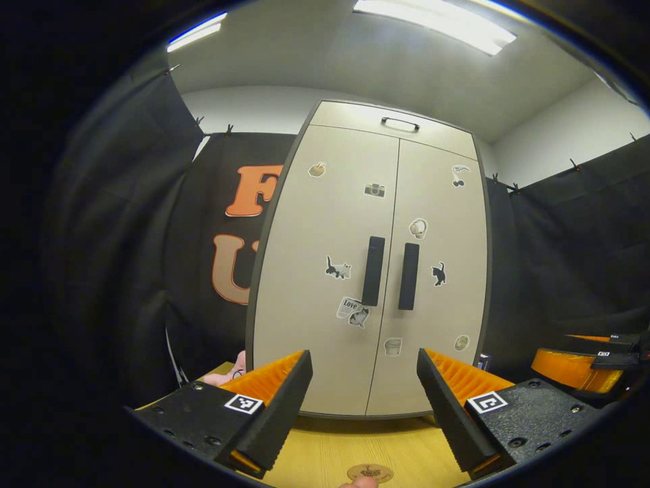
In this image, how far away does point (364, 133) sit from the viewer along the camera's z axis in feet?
1.618

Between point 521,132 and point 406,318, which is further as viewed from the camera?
point 521,132

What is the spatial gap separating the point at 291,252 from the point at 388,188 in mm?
261

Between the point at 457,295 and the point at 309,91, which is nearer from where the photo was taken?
the point at 457,295

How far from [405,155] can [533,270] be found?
45.09 inches

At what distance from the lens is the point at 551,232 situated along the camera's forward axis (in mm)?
733

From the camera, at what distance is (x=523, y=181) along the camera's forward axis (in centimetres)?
110.7

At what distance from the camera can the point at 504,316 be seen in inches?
32.99

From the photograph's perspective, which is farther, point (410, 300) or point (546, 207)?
point (546, 207)

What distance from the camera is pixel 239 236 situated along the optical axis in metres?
0.917

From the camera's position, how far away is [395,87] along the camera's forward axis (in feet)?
4.672

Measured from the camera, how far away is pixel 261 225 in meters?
0.935

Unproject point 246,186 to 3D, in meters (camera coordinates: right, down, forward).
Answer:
(-0.389, -0.310, 0.965)

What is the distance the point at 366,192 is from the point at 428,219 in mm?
153

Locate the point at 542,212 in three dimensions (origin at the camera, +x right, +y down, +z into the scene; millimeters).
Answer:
(1315, -237, 809)

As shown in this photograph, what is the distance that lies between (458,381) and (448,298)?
37.2cm

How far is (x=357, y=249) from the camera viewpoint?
0.420m
